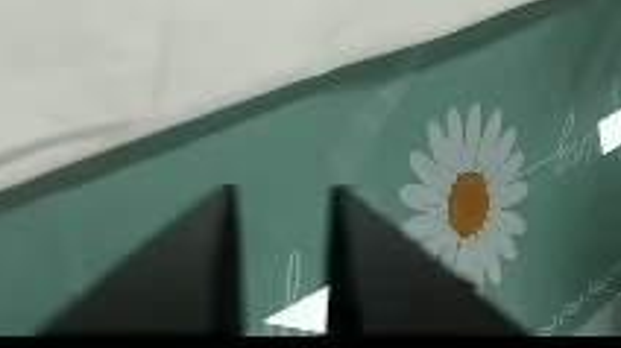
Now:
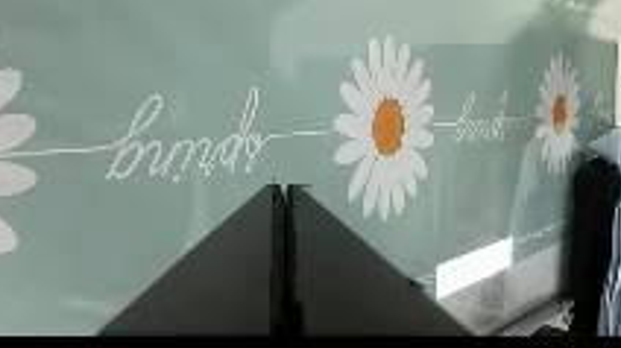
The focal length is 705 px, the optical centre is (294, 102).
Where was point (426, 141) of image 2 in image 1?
[518, 194]
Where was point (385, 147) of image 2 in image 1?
[467, 226]
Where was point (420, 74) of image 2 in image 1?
[499, 127]
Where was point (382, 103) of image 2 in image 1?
[456, 181]
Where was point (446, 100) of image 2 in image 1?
[538, 138]
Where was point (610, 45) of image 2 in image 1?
out of view
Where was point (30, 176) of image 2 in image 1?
out of view
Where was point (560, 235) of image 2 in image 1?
out of view
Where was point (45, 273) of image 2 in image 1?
out of view
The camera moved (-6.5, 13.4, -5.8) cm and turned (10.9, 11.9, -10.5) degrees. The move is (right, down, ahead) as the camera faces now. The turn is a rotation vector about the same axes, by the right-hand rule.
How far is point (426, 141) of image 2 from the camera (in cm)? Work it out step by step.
In image 1: (518, 194)
Lens distortion: small
With the camera's turn undone = (518, 194) rotated by (-10.9, -11.9, 10.5) degrees = (339, 356)
Disparity in y = 356 - 141 = 215 px
Pixels from centre = 356 - 102 = 254 px
Depth = (focal length * move down - pixels from centre * move ahead) / disparity = (705 * 13.4 - 254 * (-5.8)) / 215 = (9447 - (-1473.2)) / 215 = 10920.2 / 215 = 50.8 cm
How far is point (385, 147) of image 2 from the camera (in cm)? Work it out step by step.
In image 1: (467, 226)
Lens distortion: small
With the camera's turn undone = (467, 226) rotated by (-10.9, -11.9, 10.5) degrees = (284, 383)
Disparity in y = 383 - 147 = 236 px
Pixels from centre = 383 - 102 = 281 px
Depth = (focal length * move down - pixels from centre * move ahead) / disparity = (705 * 13.4 - 281 * (-5.8)) / 236 = (9447 - (-1629.8)) / 236 = 11076.8 / 236 = 46.9 cm
